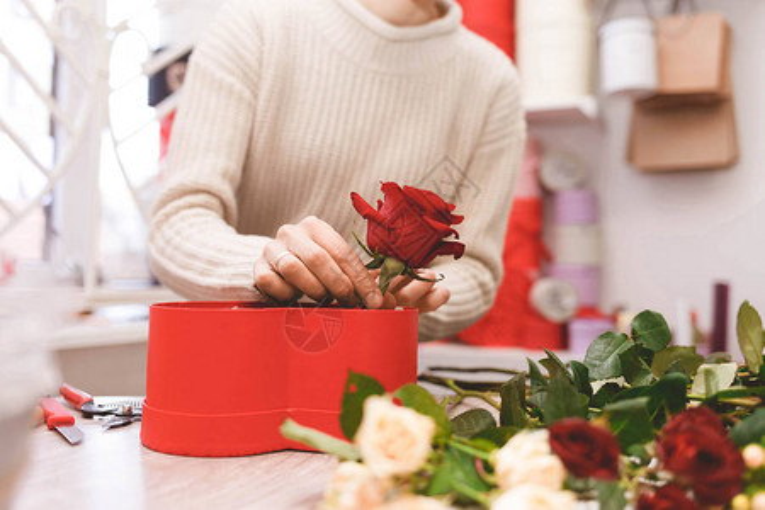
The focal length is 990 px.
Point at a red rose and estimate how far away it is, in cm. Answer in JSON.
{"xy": [410, 225], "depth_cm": 73.7}
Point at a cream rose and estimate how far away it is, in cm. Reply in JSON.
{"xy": [393, 437], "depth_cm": 57.6}
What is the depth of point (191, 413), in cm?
74.9
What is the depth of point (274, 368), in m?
0.768
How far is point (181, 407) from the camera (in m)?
0.751
